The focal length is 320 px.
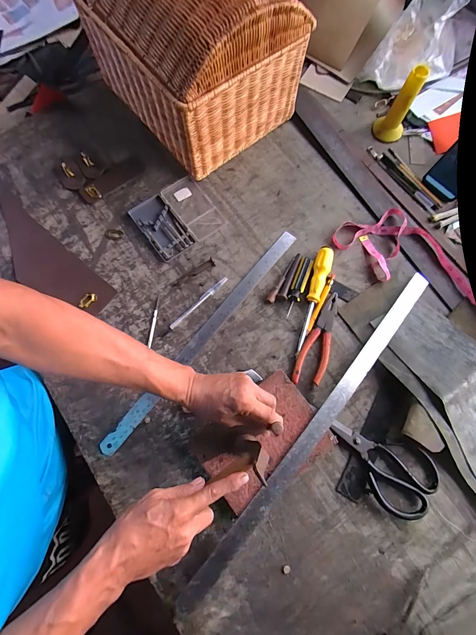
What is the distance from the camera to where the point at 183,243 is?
1.895ft

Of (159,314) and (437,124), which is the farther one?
(437,124)

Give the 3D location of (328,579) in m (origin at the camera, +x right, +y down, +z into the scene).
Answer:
(0.130, 0.373, 0.450)

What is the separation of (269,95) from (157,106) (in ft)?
0.672

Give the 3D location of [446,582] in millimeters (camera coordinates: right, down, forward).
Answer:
(303, 385, 458)

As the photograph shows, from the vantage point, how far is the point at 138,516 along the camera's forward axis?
338 millimetres

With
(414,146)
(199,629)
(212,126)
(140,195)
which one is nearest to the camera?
(199,629)

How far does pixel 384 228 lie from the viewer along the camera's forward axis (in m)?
0.604

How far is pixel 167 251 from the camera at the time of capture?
0.572 m

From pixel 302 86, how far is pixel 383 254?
1.443 feet

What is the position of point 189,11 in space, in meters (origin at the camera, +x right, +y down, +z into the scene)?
(-0.069, -0.440, 0.453)

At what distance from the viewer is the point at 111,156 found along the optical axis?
2.079ft

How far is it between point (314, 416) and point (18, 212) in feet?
2.105

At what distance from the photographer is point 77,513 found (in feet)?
1.969

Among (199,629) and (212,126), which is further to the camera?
(212,126)

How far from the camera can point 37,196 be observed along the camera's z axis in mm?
609

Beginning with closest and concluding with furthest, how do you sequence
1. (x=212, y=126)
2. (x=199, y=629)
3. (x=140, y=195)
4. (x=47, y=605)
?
1. (x=47, y=605)
2. (x=199, y=629)
3. (x=212, y=126)
4. (x=140, y=195)

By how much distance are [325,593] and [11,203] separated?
2.731 feet

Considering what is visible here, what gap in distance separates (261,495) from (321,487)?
0.097 m

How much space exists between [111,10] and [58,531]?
873mm

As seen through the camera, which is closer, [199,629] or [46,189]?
[199,629]

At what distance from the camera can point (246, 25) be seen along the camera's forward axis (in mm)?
443

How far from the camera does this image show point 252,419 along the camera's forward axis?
41.4 centimetres
